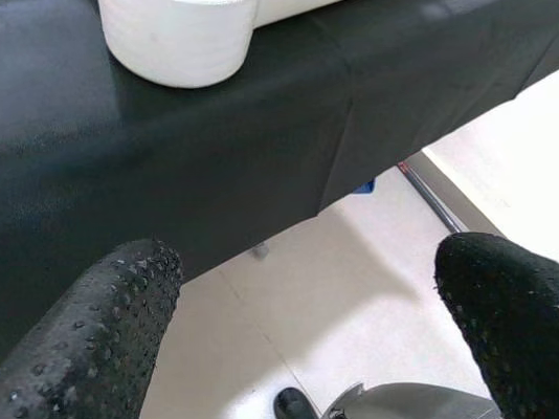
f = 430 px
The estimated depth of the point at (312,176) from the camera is 26.9 cm.
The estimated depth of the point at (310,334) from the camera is 87.0 cm.
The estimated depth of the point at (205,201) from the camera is 22.2 cm.
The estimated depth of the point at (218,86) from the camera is 19.6 cm.
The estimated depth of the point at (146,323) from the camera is 7.6 cm.
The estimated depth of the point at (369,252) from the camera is 99.2 cm.
